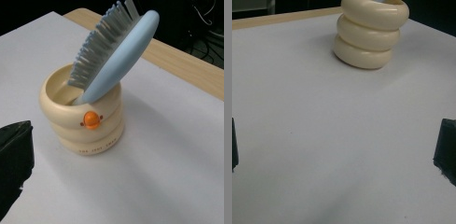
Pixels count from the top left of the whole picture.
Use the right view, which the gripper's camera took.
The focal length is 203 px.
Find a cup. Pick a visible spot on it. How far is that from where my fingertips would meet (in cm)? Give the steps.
Where the fingertips would meet: at (335, 125), depth ≈ 11.4 cm
Cup: at (369, 35), depth ≈ 29.3 cm
Forward = object depth − fingertip depth = 29.3 − 11.4 = 17.9 cm
Right of the fingertips ≈ 6.5 cm
Down from the fingertips ≈ -11.9 cm
Straight-line distance = √(forward² + right² + down²) = √(17.9² + 6.5² + (-11.9)²) = 22.5 cm
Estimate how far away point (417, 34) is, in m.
0.519
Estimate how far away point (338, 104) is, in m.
0.257
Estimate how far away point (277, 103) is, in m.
0.239
